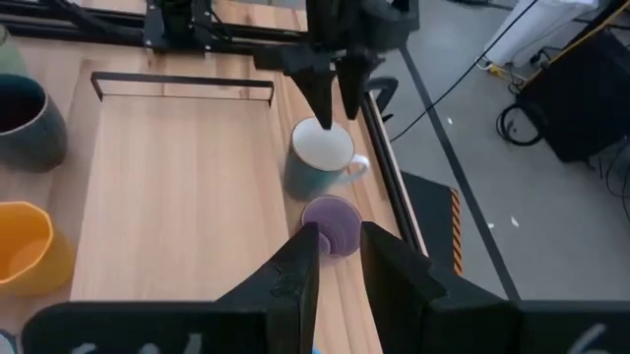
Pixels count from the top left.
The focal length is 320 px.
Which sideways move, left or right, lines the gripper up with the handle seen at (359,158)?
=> right
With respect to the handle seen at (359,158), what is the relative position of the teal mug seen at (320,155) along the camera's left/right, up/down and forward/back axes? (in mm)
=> left: 60 / up: 2 / back: 32
